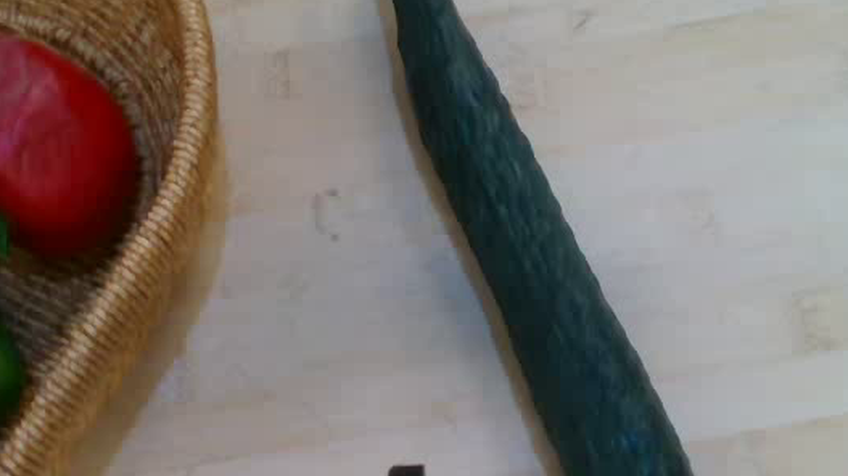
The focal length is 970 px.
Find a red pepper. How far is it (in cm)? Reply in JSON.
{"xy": [36, 139], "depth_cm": 33.2}
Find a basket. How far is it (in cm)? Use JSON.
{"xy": [115, 4], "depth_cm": 40.0}
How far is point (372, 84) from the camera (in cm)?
40.6
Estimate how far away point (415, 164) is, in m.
0.392
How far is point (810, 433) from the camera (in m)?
0.349
